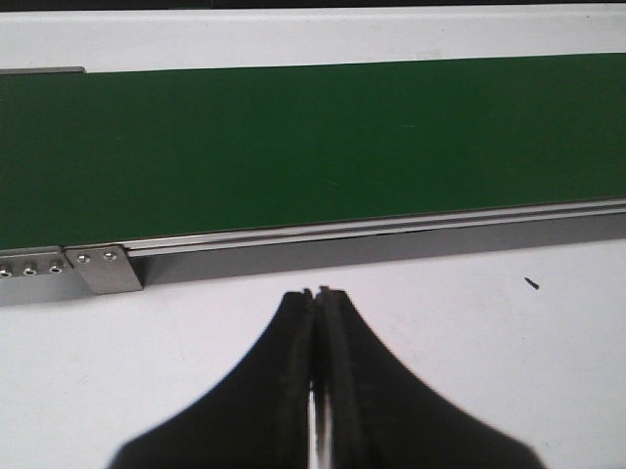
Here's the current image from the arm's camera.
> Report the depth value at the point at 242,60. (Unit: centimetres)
Roughly 49 centimetres from the viewpoint.
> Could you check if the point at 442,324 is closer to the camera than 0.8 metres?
Yes.
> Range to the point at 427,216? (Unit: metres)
0.33 metres.
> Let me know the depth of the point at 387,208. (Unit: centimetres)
The camera is 33 centimetres from the point at 387,208.
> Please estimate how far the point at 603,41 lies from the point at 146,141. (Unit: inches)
Looks like 20 inches.
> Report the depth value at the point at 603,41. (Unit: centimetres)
Depth: 55 centimetres.
